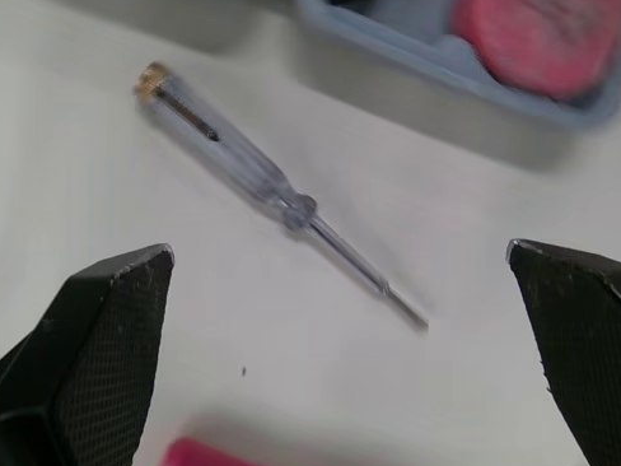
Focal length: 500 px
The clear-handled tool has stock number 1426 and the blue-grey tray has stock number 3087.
1. For this image, is pixel (281, 117) less than 30cm away from the camera?
yes
2. Pixel (419, 152) vs pixel (583, 265): how much deeper into the scene is the first? Tell me briefly.
With pixel (583, 265) set to zero depth, pixel (419, 152) sits at 9.1cm.
3. Looking at this photo, what's the depth of the screwdriver located at (274, 194)? Tell me briefly.
The depth of the screwdriver located at (274, 194) is 16.4cm.
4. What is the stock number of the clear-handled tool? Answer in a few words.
Stock number 1426
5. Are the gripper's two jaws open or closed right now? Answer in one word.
Open
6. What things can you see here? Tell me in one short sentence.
A clear-handled screwdriver, part of a blue-grey tray holding a red item, a pinkish-red object at the bottom edge, and two black gripper jaws.
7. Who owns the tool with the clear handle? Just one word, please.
Unknown
